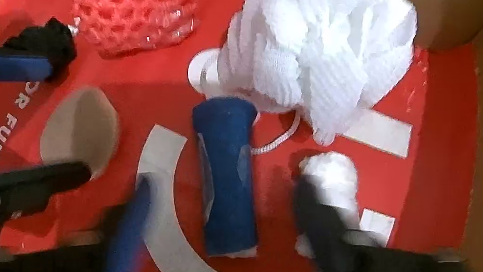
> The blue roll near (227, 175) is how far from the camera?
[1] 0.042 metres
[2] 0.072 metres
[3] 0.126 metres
3
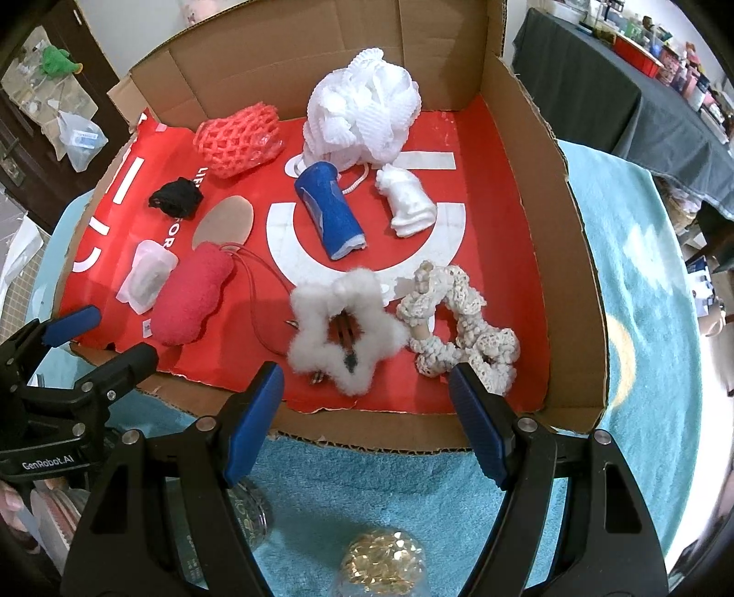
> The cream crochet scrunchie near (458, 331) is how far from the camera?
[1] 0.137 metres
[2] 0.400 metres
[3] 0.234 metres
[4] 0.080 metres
1
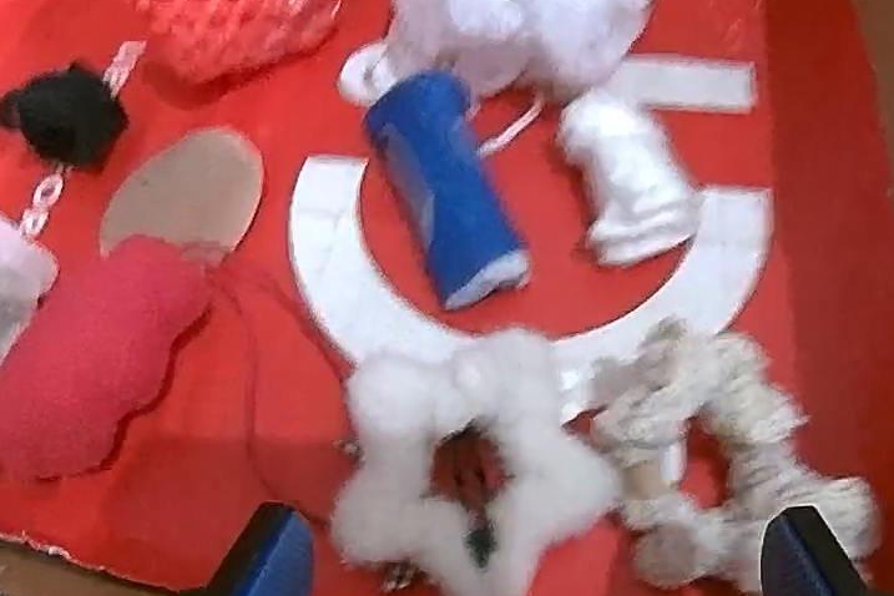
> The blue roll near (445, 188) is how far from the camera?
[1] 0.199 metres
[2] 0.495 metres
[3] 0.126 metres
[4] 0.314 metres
1
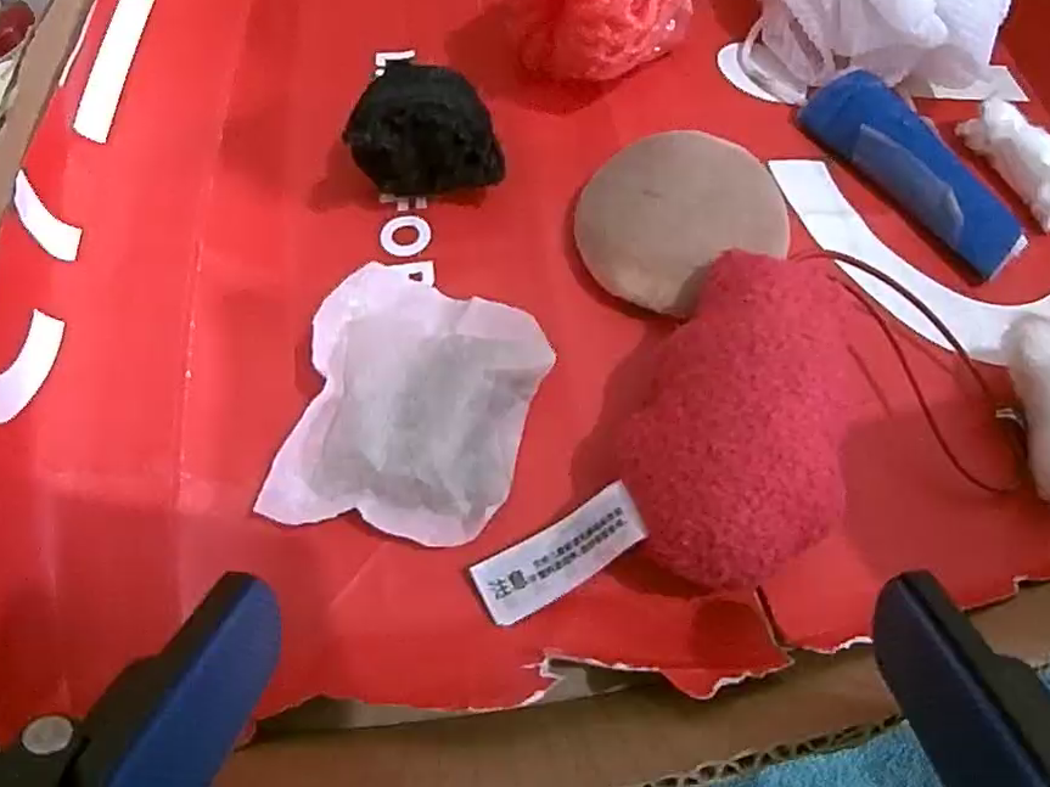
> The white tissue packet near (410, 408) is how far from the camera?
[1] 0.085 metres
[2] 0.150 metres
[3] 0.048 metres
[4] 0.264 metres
2
